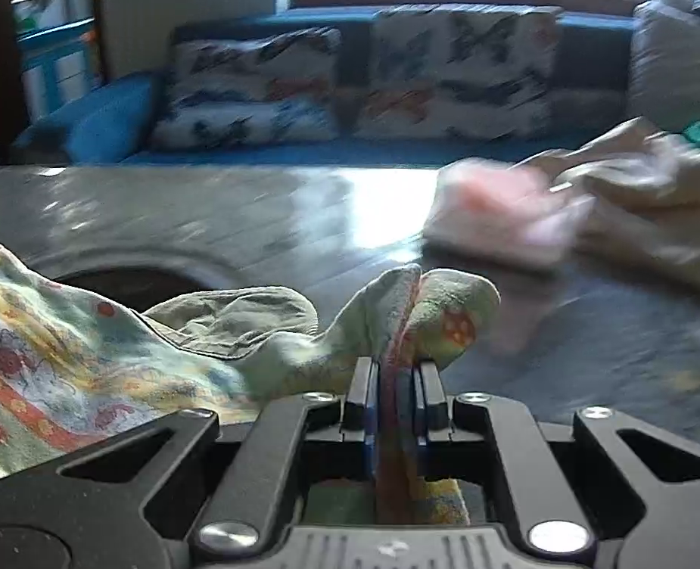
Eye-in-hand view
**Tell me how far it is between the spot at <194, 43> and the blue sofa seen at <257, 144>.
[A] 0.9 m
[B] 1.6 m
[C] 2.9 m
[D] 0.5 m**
[D] 0.5 m

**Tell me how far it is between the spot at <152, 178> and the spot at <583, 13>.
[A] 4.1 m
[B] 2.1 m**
[B] 2.1 m

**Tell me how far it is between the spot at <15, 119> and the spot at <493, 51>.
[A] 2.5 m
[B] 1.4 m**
[A] 2.5 m

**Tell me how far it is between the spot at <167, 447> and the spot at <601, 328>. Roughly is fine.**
0.3 m.

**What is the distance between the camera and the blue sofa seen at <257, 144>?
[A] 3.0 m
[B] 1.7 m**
[B] 1.7 m

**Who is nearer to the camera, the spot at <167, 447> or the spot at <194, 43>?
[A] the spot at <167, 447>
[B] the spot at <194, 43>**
[A] the spot at <167, 447>

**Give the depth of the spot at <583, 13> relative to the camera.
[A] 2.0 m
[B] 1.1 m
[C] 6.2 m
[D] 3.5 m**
[A] 2.0 m

